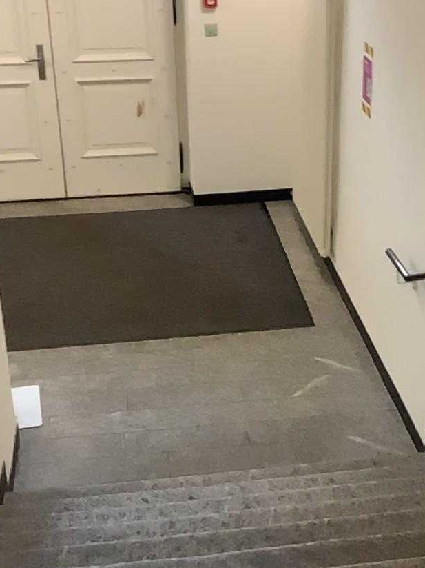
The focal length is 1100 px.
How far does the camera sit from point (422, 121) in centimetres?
490

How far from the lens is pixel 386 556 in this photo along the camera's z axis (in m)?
3.02

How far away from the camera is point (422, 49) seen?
485 centimetres

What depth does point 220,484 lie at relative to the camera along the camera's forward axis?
442cm

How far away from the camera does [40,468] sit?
484 centimetres
